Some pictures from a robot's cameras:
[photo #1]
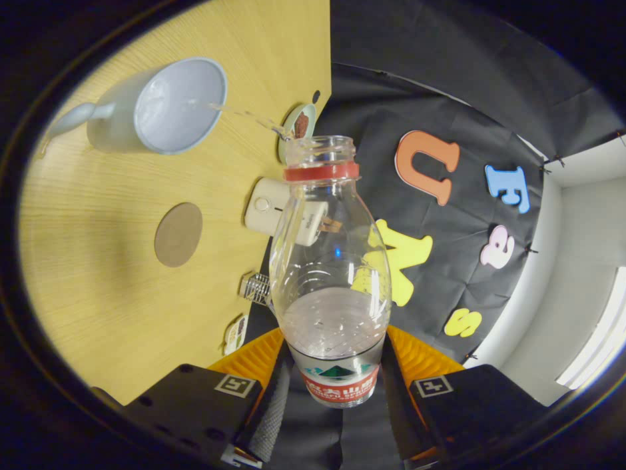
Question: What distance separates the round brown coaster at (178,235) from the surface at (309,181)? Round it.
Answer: Roughly 11 inches.

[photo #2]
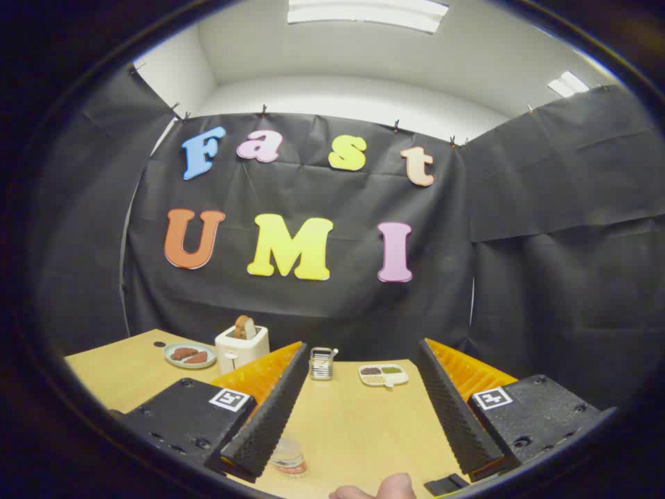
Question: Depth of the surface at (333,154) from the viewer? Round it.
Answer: I'd estimate 43 inches.

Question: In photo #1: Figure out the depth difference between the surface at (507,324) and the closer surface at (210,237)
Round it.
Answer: About 22 inches further away.

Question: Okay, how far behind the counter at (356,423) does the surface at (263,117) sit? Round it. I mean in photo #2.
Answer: Roughly 30 inches farther from the camera.

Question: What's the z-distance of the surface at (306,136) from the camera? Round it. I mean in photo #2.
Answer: I'd say 43 inches.

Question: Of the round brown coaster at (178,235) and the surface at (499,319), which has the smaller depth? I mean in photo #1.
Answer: The round brown coaster at (178,235), it seems.

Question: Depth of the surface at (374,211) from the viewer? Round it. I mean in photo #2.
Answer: The surface at (374,211) sits about 40 inches away.

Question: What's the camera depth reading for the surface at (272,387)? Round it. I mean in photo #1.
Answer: About 3 inches.

